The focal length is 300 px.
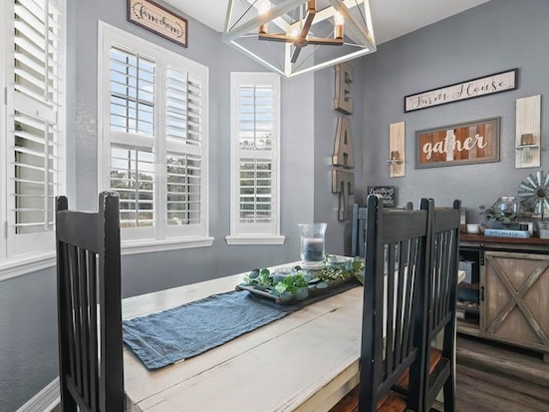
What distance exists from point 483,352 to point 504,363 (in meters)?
0.18

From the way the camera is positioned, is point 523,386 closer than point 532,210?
Yes

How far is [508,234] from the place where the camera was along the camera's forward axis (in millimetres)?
2625

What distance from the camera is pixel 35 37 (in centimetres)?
170

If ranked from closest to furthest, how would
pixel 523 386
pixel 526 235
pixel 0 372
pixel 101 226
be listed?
pixel 101 226 → pixel 0 372 → pixel 523 386 → pixel 526 235

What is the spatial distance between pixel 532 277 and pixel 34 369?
3.51 m

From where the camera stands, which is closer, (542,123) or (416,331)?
(416,331)

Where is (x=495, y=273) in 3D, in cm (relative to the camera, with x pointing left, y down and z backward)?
(-188, 58, -261)

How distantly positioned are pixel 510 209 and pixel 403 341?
2.56 meters

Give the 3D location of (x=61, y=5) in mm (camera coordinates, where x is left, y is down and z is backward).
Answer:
(1440, -1351, -1988)

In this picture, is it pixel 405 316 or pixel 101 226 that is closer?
pixel 101 226

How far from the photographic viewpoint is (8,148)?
1.50 meters

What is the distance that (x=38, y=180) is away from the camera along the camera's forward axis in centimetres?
177

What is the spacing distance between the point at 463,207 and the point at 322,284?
257 centimetres

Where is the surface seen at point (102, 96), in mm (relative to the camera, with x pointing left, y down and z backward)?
(1377, -874, -2361)

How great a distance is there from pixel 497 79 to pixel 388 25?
4.31 feet

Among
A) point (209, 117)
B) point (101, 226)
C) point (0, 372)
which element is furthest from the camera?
point (209, 117)

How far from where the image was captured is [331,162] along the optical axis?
341 cm

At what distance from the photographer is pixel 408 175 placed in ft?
12.0

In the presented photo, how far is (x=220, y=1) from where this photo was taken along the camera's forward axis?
2.81 metres

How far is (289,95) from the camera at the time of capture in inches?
128

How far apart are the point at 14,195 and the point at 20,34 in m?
0.96

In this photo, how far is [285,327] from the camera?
1.06 m
